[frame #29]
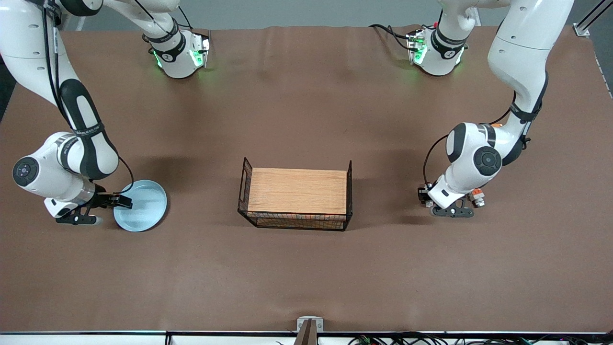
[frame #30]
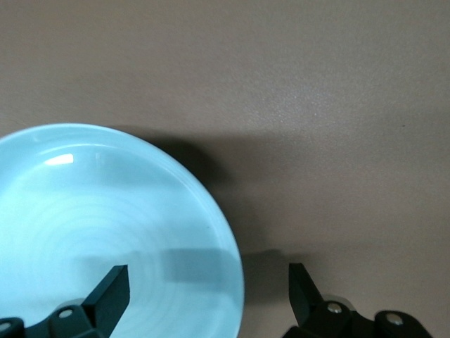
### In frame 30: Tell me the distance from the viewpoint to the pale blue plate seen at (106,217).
15.9 cm

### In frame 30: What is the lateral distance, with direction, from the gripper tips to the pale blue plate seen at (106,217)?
left by 6.0 cm

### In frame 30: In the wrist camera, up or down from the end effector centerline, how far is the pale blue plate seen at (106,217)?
up by 3.2 cm

